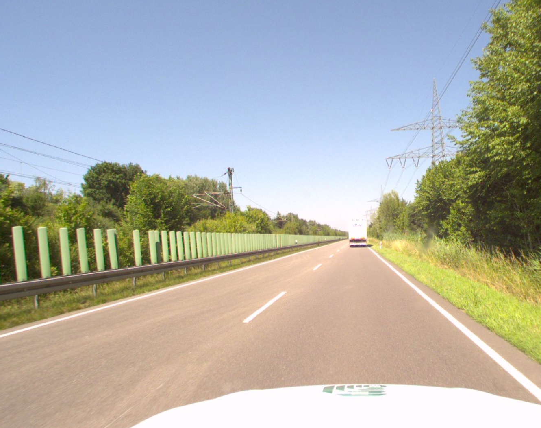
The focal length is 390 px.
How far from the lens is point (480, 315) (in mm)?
6376

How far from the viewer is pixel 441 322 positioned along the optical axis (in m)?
6.42

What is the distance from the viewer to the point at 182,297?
1124 cm

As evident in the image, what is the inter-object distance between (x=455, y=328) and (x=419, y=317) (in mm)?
945

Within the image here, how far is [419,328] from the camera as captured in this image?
19.7 feet

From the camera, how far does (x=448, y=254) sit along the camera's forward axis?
17.6 metres

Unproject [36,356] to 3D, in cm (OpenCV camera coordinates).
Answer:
(-307, 192, 599)

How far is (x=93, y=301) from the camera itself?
1096cm

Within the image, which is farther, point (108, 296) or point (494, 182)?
point (494, 182)

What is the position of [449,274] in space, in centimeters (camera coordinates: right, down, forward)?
(654, 218, 1337)

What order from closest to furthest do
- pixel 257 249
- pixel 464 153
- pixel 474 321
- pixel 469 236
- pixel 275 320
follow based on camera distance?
pixel 474 321 < pixel 275 320 < pixel 464 153 < pixel 469 236 < pixel 257 249

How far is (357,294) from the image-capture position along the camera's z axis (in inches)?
396

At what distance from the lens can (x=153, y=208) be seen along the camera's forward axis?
22.7 m

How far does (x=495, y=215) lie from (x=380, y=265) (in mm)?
6354

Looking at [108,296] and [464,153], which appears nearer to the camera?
[108,296]

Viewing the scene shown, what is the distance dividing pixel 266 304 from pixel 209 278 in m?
7.57

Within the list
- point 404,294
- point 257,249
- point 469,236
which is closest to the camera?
point 404,294

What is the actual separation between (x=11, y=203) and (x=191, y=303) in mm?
7910

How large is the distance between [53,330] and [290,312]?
4.15 metres

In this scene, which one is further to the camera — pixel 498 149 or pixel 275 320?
pixel 498 149

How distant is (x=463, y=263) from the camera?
15296 millimetres

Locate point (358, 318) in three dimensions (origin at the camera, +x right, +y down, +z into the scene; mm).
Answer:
(1647, 1922, 7071)

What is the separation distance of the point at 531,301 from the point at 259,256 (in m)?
24.0
